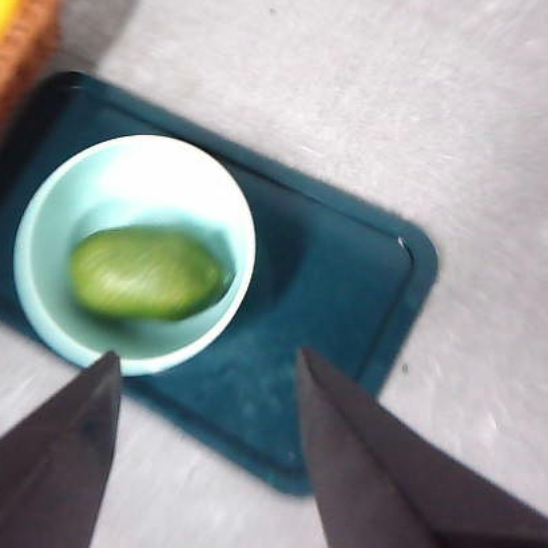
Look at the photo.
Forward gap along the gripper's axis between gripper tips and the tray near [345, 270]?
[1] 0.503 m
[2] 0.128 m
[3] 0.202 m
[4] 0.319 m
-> 3
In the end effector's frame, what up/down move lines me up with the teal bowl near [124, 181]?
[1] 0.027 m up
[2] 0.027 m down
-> 2
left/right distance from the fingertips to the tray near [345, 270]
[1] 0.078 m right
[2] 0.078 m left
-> 1
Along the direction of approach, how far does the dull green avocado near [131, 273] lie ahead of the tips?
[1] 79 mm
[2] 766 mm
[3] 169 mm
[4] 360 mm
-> 3
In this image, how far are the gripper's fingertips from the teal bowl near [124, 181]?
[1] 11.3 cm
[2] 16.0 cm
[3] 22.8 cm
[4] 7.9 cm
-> 3
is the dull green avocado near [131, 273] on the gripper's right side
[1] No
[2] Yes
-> 1
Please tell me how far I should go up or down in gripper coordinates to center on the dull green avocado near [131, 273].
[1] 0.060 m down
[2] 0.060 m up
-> 1
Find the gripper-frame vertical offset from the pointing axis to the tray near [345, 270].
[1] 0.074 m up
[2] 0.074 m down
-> 2
